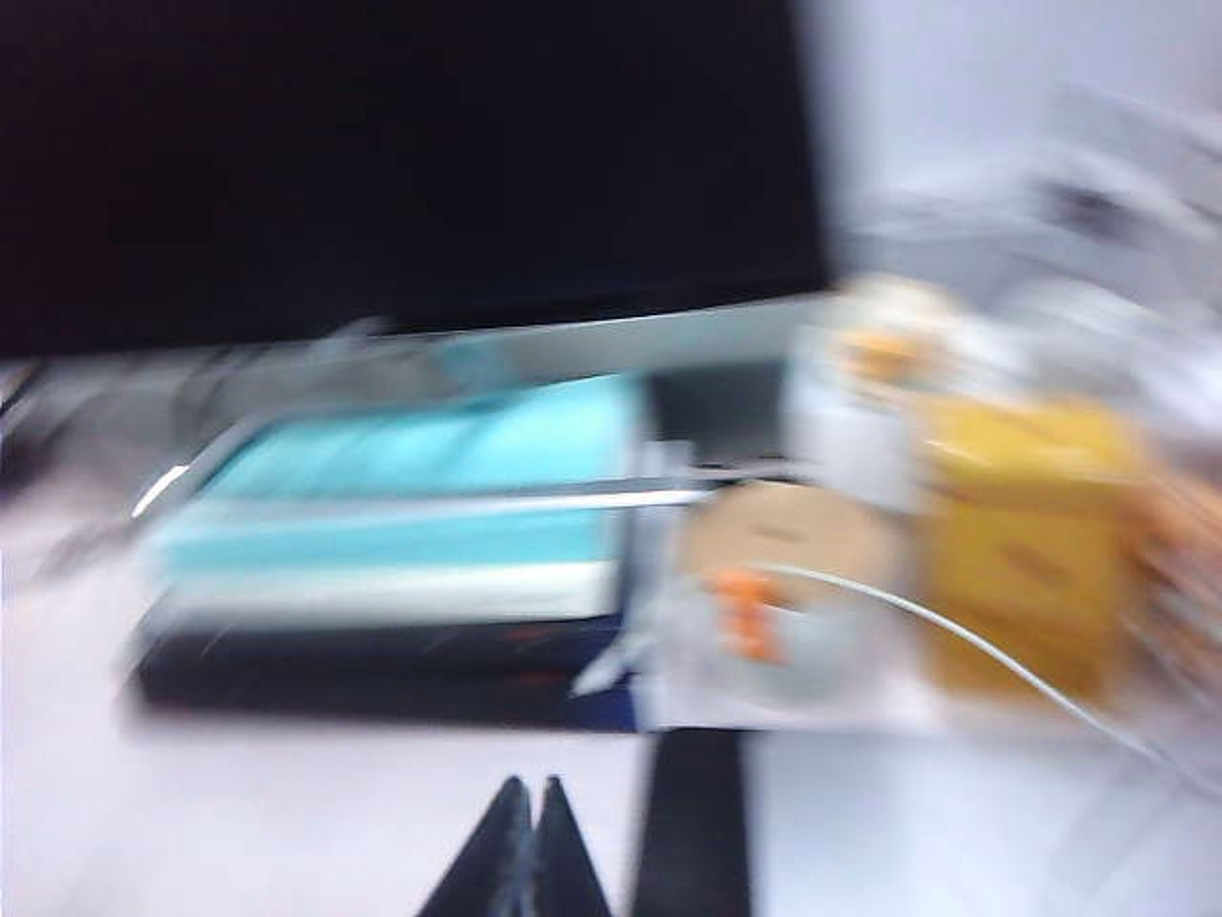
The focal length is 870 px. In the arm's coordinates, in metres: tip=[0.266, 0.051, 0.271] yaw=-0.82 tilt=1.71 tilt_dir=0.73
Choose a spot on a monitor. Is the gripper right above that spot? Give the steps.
Monitor: pixel (382, 153)
Spot straight below the gripper: below the image
Offset right in the image ≈ -0.107 m
Offset up in the image ≈ 0.373 m
Image right, in the arm's axes = (cos(yaw), sin(yaw)) = (cos(-0.82), sin(-0.82)) = (0.682, -0.731)
Image up, in the arm's axes = (-sin(yaw), cos(yaw)) = (0.731, 0.682)
Move = offset right × image right + offset up × image up = -0.107 × (0.682, -0.731) + 0.373 × (0.731, 0.682) = (0.200, 0.333) m
New position = tip + move = (0.266, 0.051) + (0.200, 0.333) = (0.466, 0.384) m
Length of the move = √(0.200² + 0.333²) = 0.388 m
Lined up (within 0.02 m)? 0.388 ≥ 0.02, so no
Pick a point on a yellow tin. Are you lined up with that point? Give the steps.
Yellow tin: pixel (1033, 545)
Spot straight below the gripper: below the image
Offset right in the image ≈ 0.168 m
Offset up in the image ≈ 0.266 m
Image right, in the arm's axes = (cos(yaw), sin(yaw)) = (cos(-0.82), sin(-0.82)) = (0.682, -0.731)
Image up, in the arm's axes = (-sin(yaw), cos(yaw)) = (0.731, 0.682)
Move = offset right × image right + offset up × image up = 0.168 × (0.682, -0.731) + 0.266 × (0.731, 0.682) = (0.309, 0.059) m
New position = tip + move = (0.266, 0.051) + (0.309, 0.059) = (0.575, 0.110) m
Length of the move = √(0.309² + 0.059²) = 0.315 m
Lined up (within 0.02 m)? 0.315 ≥ 0.02, so no
